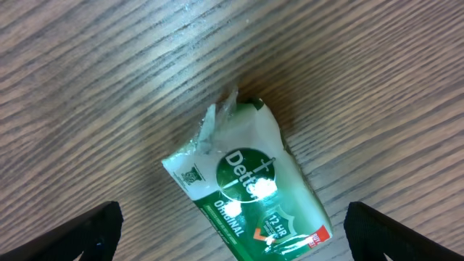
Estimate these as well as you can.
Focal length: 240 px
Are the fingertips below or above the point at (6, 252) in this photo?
Above.

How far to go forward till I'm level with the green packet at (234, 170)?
1.9cm.

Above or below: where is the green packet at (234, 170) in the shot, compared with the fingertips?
Above.

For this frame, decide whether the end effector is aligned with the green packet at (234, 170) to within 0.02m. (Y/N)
Y.

